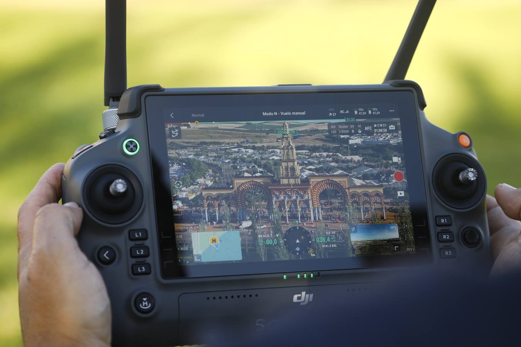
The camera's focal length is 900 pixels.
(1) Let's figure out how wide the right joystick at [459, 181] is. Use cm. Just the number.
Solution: 3.7
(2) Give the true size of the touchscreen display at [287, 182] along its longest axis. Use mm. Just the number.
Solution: 148
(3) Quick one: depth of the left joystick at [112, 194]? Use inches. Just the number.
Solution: 21.0
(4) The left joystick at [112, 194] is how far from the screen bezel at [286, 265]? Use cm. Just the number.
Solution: 11.4
